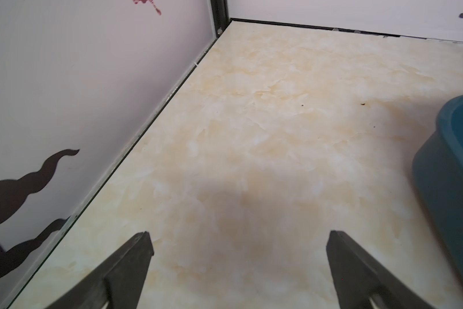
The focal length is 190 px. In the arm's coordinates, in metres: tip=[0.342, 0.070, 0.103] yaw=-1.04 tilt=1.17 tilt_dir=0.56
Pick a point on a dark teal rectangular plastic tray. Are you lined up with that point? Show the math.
Dark teal rectangular plastic tray: pixel (462, 162)
Going straight down, the gripper lands at: (245, 271)
Offset right in the image ≈ 0.152 m
Offset up in the image ≈ 0.047 m
Image right, in the arm's axes = (cos(yaw), sin(yaw)) = (cos(-1.04), sin(-1.04)) = (0.506, -0.862)
Image up, in the arm's axes = (-sin(yaw), cos(yaw)) = (0.862, 0.506)
Move = offset right × image right + offset up × image up = 0.152 × (0.506, -0.862) + 0.047 × (0.862, 0.506) = (0.117, -0.107) m
Goal = tip + move = (0.342, 0.070) + (0.117, -0.107) = (0.459, -0.037) m
Length of the move = √(0.117² + (-0.107)²) = 0.159 m
Lined up (within 0.02 m)? 0.159 ≥ 0.02, so no
